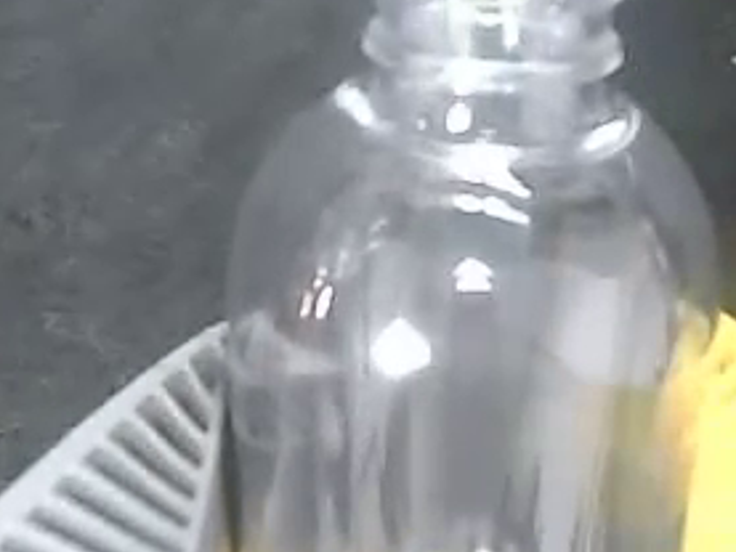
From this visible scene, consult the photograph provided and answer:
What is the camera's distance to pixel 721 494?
0.343ft

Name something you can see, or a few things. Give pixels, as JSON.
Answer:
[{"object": "clear plastic bottle", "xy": [474, 165]}]

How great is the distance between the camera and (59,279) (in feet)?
0.561

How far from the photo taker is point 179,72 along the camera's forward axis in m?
0.158

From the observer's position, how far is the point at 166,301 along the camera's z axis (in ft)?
0.560

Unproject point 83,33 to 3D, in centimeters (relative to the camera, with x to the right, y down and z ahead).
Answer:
(-3.7, -3.1, 15.7)

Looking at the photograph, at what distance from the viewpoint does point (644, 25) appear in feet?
0.481

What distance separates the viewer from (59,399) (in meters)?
0.177

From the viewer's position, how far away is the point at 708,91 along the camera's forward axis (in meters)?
0.149

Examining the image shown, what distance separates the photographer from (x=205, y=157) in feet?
0.532

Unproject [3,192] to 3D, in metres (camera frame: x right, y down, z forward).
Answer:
(-0.049, -0.012, 0.168)
